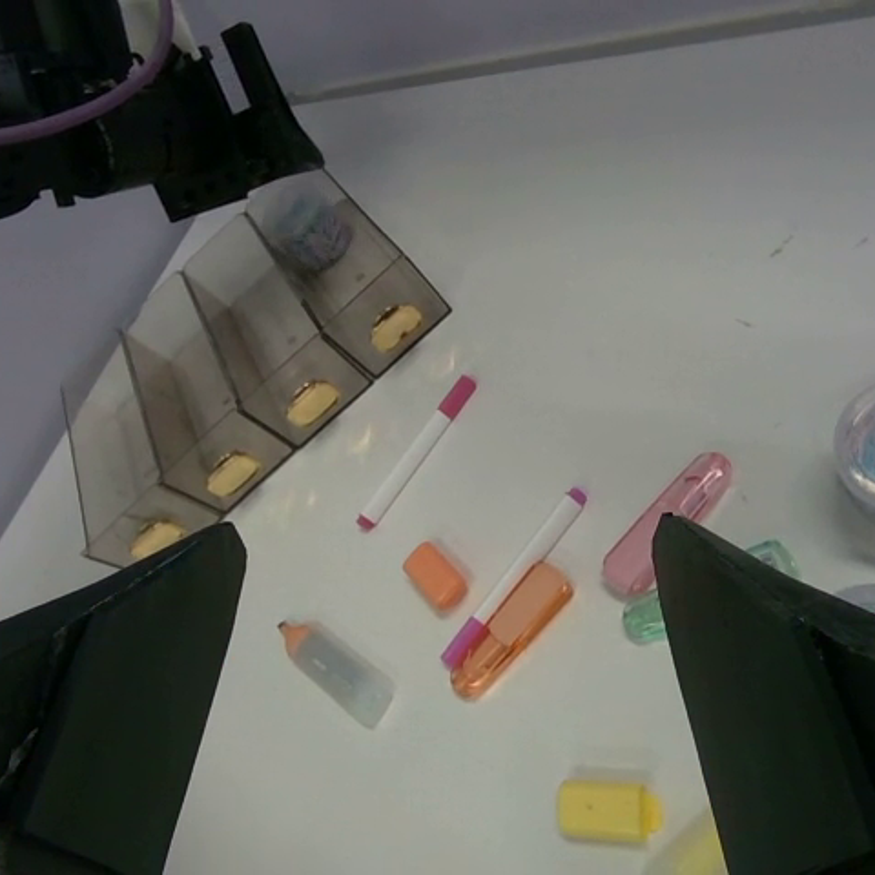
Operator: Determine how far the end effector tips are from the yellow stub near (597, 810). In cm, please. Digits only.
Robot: 22.8
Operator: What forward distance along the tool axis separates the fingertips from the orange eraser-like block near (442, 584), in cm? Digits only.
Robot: 12.3
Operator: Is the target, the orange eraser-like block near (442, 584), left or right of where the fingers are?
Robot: left
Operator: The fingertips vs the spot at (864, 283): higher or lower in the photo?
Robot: lower
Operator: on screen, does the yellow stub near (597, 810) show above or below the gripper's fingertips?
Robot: below
